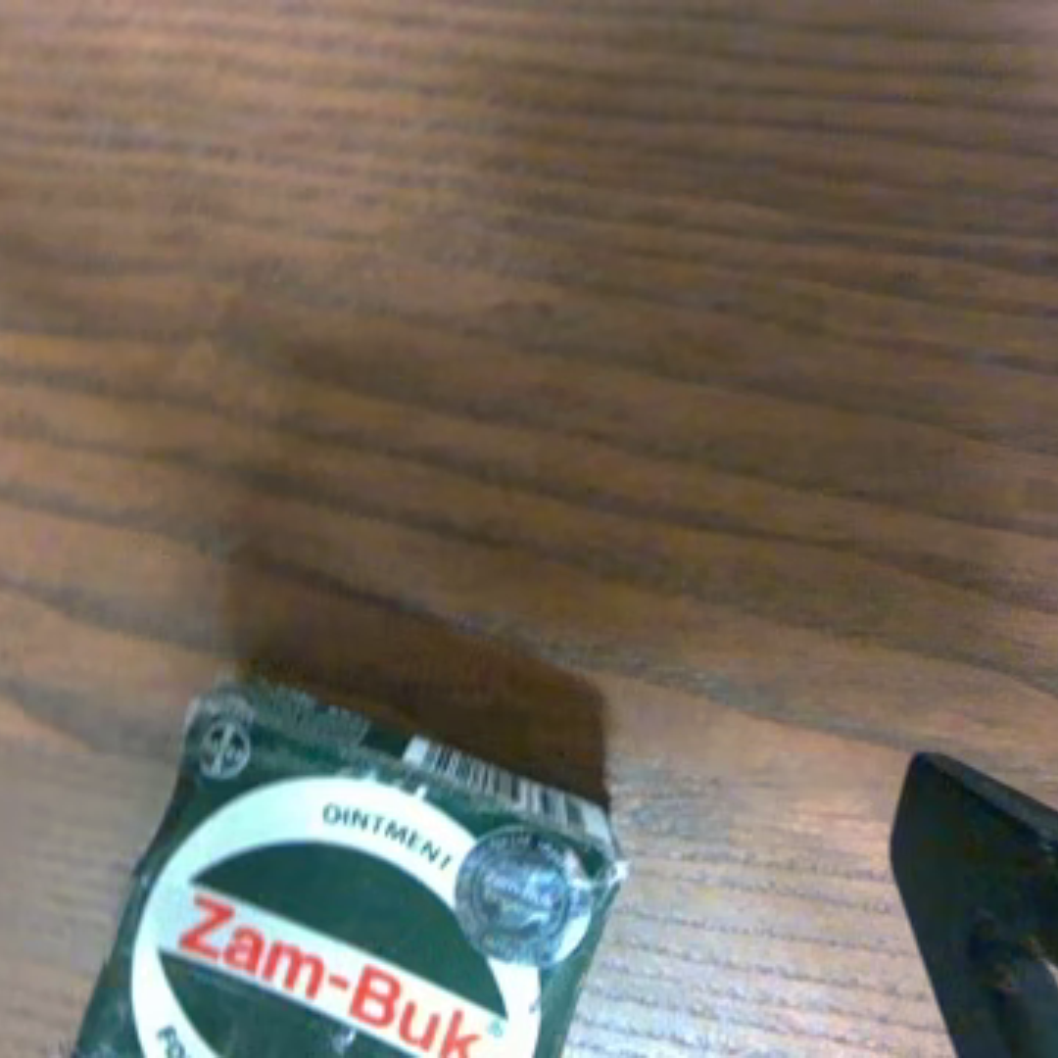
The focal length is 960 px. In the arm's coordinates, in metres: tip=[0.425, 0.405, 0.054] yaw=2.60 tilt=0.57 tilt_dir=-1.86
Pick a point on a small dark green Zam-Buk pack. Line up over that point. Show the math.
Small dark green Zam-Buk pack: at (377, 886)
Spot straight below the gripper: (430, 815)
Offset right in the image ≈ -0.007 m
Offset up in the image ≈ -0.009 m
Image right, in the arm's axes = (cos(yaw), sin(yaw)) = (cos(2.60), sin(2.60)) = (-0.857, 0.516)
Image up, in the arm's axes = (-sin(yaw), cos(yaw)) = (-0.516, -0.857)
Move = offset right × image right + offset up × image up = -0.007 × (-0.857, 0.516) + (-0.009) × (-0.516, -0.857) = (0.011, 0.004) m
Target = tip + move = (0.425, 0.405) + (0.011, 0.004) = (0.436, 0.409) m
Distance to move = √(0.011² + 0.004²) = 0.012 m
Lined up before moving (within 0.02 m)? 0.012 < 0.02, so yes
